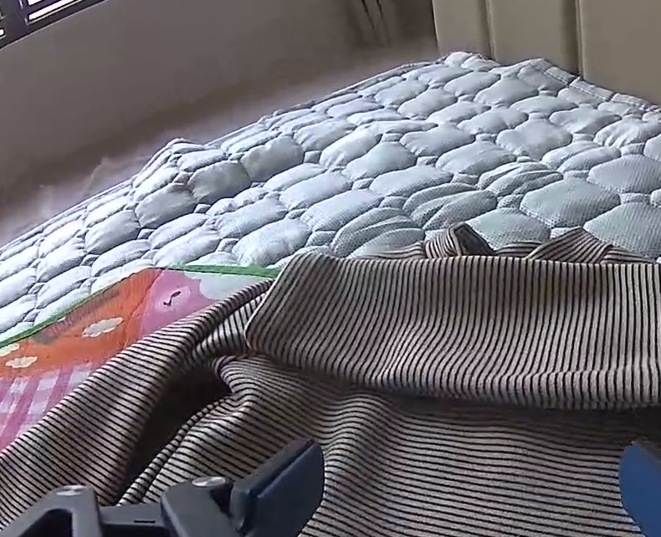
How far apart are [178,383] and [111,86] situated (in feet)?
4.495

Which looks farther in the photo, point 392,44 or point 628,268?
point 392,44

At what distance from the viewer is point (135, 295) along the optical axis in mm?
518

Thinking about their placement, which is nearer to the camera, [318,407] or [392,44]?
[318,407]

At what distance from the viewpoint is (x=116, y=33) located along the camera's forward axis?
1.493 metres

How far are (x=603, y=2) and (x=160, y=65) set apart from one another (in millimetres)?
1238

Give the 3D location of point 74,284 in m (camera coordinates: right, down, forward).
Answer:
(-0.266, 0.013, 0.604)

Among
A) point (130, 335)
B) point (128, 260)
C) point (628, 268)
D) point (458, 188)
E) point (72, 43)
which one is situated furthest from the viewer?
point (72, 43)

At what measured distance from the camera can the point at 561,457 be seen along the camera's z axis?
261 mm

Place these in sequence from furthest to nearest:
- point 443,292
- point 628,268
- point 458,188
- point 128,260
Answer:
1. point 128,260
2. point 458,188
3. point 443,292
4. point 628,268

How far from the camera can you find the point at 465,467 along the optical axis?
27.2 centimetres

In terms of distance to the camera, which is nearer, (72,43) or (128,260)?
(128,260)

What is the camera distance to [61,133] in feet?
5.017

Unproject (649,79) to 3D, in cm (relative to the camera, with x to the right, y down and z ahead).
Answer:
(34.1, -21.6, 59.9)

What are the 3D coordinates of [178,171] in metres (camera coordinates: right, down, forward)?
(-0.188, -0.118, 0.743)

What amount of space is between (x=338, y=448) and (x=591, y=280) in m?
0.156

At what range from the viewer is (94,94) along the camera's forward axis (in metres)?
1.527

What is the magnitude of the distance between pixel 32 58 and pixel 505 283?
1529 millimetres

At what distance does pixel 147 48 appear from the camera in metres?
1.537

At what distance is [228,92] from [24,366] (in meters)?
1.242

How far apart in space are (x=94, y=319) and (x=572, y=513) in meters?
0.411

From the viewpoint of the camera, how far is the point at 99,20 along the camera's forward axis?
4.810ft

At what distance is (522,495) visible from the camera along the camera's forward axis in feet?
0.820
